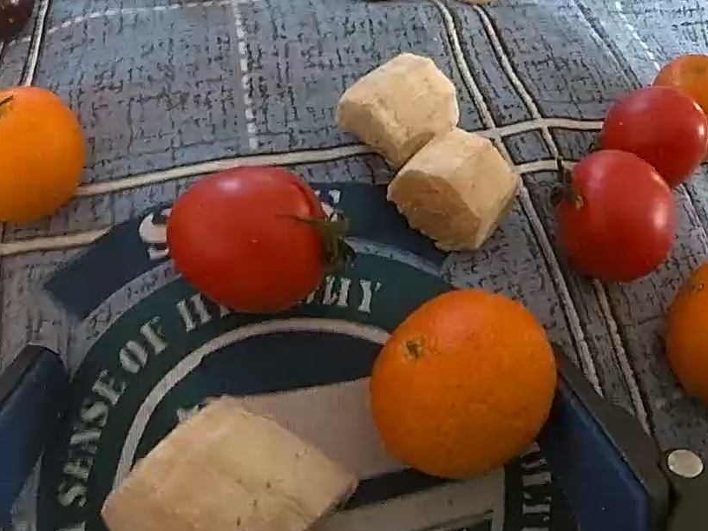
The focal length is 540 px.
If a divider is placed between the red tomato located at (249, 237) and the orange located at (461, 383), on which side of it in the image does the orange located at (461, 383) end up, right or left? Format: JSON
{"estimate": "right"}
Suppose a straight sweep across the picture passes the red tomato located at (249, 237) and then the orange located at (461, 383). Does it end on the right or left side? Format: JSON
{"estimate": "right"}
